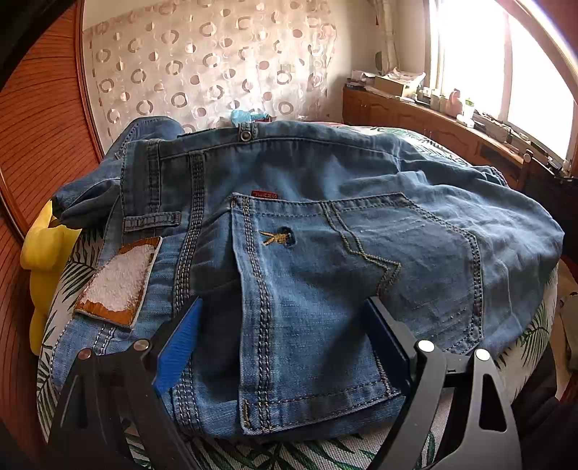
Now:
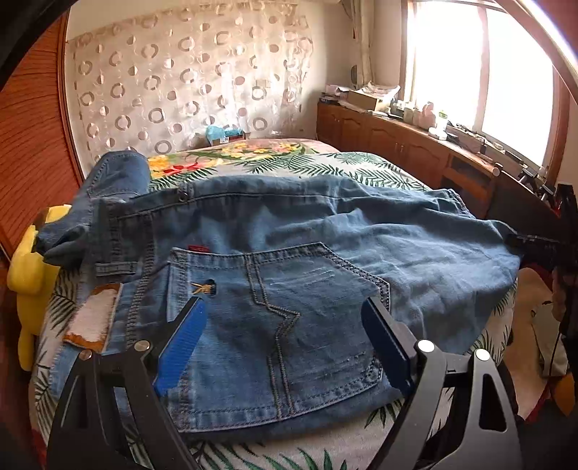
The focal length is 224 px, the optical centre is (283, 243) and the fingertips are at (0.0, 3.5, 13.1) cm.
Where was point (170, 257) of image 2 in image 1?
[229, 204]
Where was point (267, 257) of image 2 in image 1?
[348, 205]
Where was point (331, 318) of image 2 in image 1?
[431, 269]
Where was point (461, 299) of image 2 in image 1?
[531, 259]
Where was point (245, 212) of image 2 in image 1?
[314, 160]
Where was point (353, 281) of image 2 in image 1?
[443, 231]
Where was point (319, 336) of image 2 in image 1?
[421, 291]
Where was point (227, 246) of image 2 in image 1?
[296, 194]
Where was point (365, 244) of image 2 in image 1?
[438, 202]
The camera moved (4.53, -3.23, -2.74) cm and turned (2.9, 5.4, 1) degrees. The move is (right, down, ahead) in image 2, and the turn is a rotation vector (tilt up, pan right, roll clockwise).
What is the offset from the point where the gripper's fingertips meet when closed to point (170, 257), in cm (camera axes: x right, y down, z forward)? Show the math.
Match in image 1: (229, 204)
Lens distortion: too large to triangulate
Depth: about 17.7 cm
Right of the camera: about -9.8 cm
Down from the camera: about 1.3 cm
Offset = (right, down, depth) - fingertips = (-9.8, 1.3, 17.7) - (0.0, 3.5, 13.1) = (-9.8, -2.2, 4.6) cm
Between the fingers? no
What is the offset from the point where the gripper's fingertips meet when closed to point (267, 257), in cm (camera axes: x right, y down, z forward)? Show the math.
Match in image 1: (348, 205)
Lens distortion: small
With the camera's turn undone = (348, 205) rotated by (-2.9, -5.4, -1) degrees = (325, 216)
Parallax in x = 325 - 267 = 58 px
Pixels from centre = 325 - 283 = 42 px
Depth = (focal length * move right - pixels from centre * move ahead) / parallax = (224 * 4.53 - 42 * (-2.74)) / 58 = (1014.72 - (-115.08)) / 58 = 1129.8 / 58 = 19.5 cm
Right of the camera = (x - centre x) * depth / focal length = (267 - 283) * 19.5 / 224 = -1.4 cm
Down from the camera = (y - centre y) * depth / focal length = (257 - 243) * 19.5 / 224 = 1.2 cm
Offset = (right, down, depth) - fingertips = (-1.4, 1.2, 19.5) - (0.0, 3.5, 13.1) = (-1.4, -2.3, 6.4) cm
Between the fingers? no
